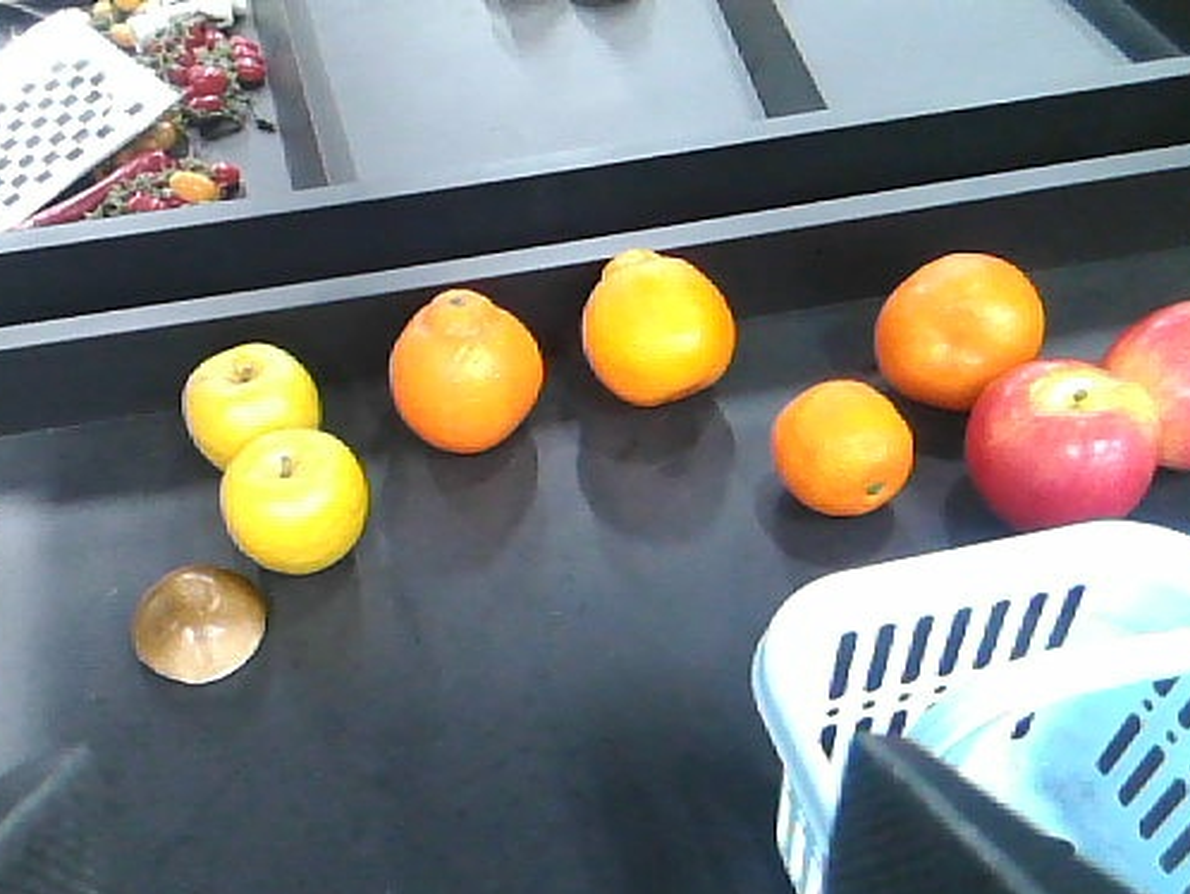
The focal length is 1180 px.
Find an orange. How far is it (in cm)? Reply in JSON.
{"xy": [660, 333], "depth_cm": 68.9}
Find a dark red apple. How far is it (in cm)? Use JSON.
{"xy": [1059, 431], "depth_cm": 60.7}
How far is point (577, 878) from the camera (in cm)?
54.5
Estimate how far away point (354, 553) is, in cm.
68.6
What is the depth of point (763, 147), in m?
0.827
